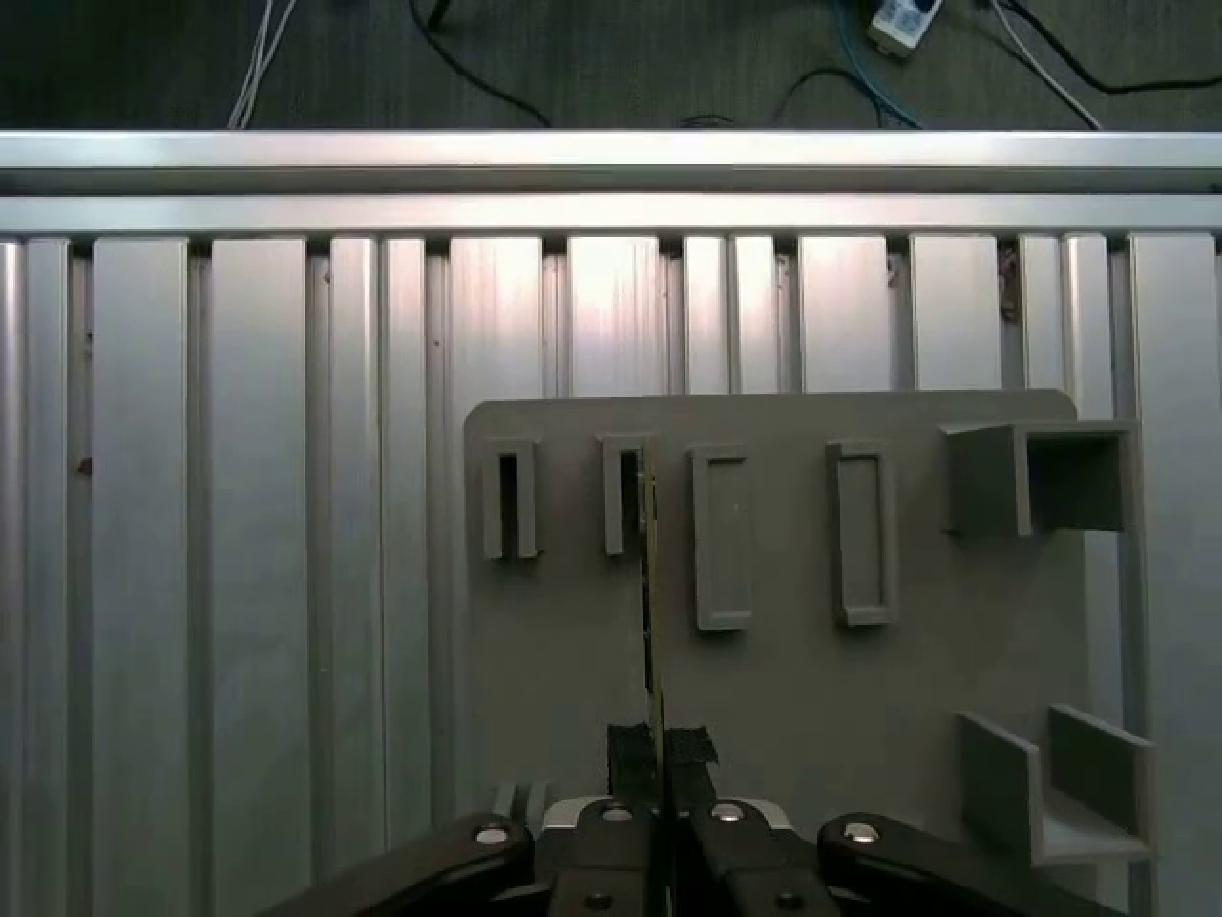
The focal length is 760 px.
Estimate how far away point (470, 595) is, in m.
0.248
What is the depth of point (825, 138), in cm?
26.3
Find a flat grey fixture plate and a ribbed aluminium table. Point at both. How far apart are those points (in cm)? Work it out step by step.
Flat grey fixture plate: pixel (802, 707), depth ≈ 25.0 cm
Ribbed aluminium table: pixel (249, 574), depth ≈ 25.1 cm
Difference in the image plane ≈ 18.9 cm
Depth difference = 25.1 - 25.0 = 0.1 cm
Straight-line distance = √(difference in the image plane² + depth difference²) = √(18.9² + 0.1²) = 18.9 cm
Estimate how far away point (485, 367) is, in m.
0.257
